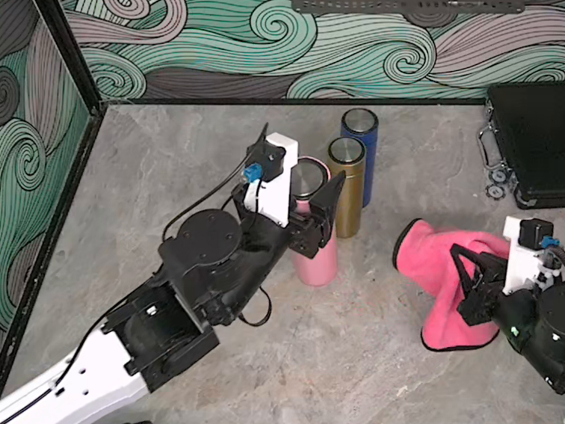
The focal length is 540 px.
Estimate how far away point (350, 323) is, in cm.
90.7
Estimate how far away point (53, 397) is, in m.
0.449
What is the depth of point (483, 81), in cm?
124.4
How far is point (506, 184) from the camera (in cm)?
108.2
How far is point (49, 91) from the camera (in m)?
1.097
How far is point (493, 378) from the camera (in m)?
0.852
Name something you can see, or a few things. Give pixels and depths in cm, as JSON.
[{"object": "blue thermos", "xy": [361, 123], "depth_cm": 90.2}, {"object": "metal rings on case", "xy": [502, 182], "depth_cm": 109.2}]
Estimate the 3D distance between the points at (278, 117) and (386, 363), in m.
0.575
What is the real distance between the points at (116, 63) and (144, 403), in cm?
71.3
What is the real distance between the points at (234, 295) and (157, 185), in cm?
62.7
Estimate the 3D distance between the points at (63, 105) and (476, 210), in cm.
88.5
